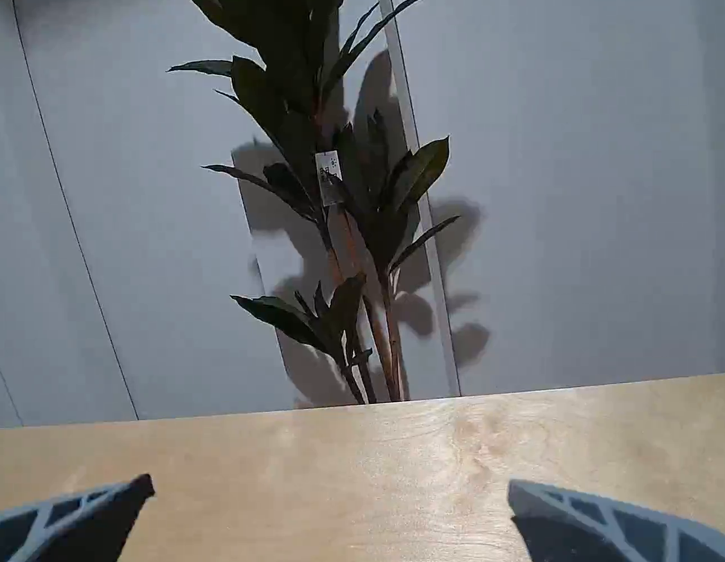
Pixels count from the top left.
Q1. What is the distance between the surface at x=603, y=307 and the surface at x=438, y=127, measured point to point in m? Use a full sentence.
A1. The vector from the surface at x=603, y=307 to the surface at x=438, y=127 has a length of 0.72 metres.

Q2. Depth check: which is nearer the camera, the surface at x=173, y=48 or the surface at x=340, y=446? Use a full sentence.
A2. The nearer to the camera, of the surface at x=173, y=48 and the surface at x=340, y=446, is the surface at x=340, y=446.

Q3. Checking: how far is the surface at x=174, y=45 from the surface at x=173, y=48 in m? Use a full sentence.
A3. The 3D distance between the surface at x=174, y=45 and the surface at x=173, y=48 comes to 0.01 metres.

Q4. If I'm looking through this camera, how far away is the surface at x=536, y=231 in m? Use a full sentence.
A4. Looking through the camera, the surface at x=536, y=231 is about 1.61 metres away.

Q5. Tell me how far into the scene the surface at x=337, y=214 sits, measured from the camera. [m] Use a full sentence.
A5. The distance from the camera to the surface at x=337, y=214 is 1.43 metres.

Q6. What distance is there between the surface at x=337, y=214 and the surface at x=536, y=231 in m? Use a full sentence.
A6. The actual distance between the surface at x=337, y=214 and the surface at x=536, y=231 is close to 0.60 metres.

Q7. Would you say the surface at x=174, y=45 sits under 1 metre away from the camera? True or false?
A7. False.

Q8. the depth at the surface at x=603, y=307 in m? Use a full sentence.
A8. The surface at x=603, y=307 lies at roughly 1.61 metres from the camera.

